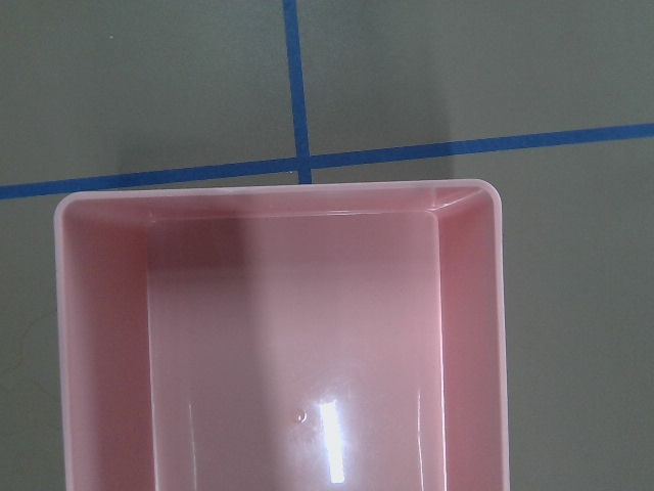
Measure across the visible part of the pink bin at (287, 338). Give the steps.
True span: about 24.3 cm
Edges: (60, 349), (503, 334)
Apparent span = sqrt((503 - 60)^2 + (349 - 334)^2) = 443 px
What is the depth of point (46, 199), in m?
0.360
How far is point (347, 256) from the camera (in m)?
0.354
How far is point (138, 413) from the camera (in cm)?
33.8
